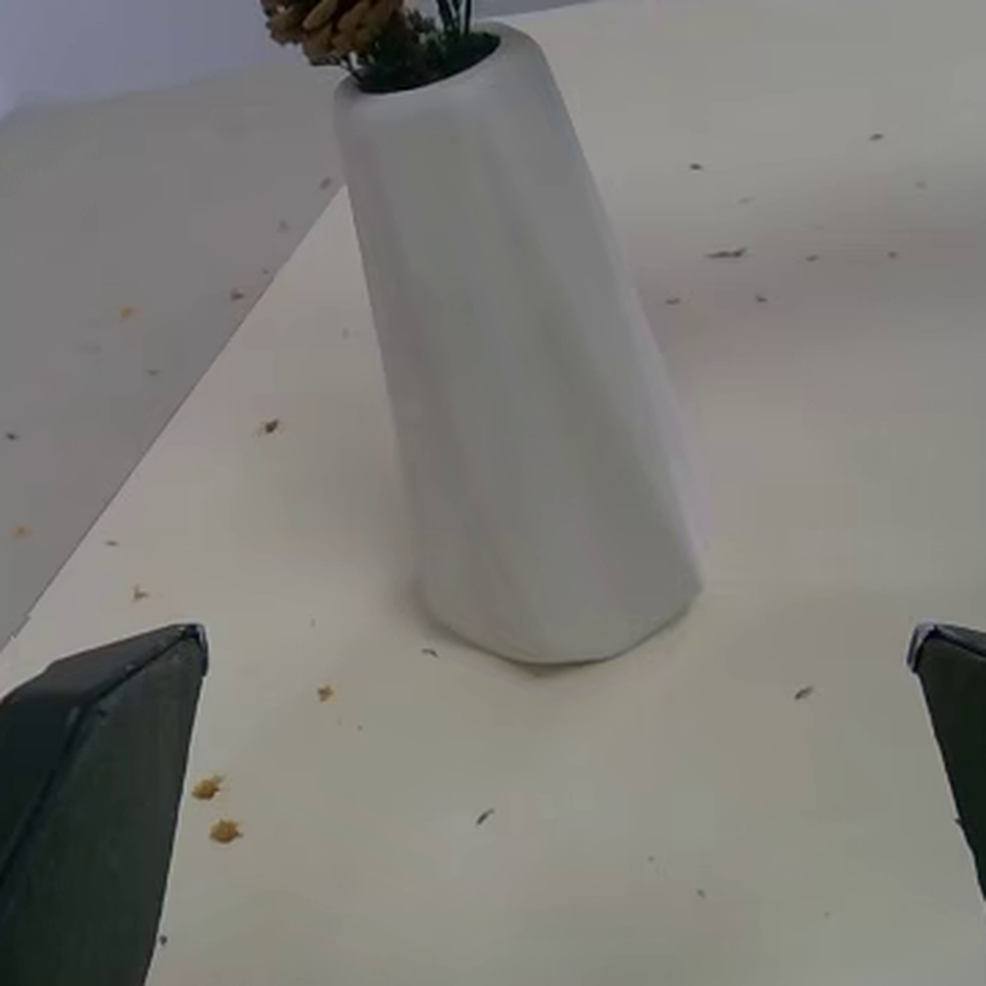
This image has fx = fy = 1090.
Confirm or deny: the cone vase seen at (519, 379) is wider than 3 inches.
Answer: No.
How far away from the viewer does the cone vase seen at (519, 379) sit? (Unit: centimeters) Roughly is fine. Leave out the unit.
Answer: 22
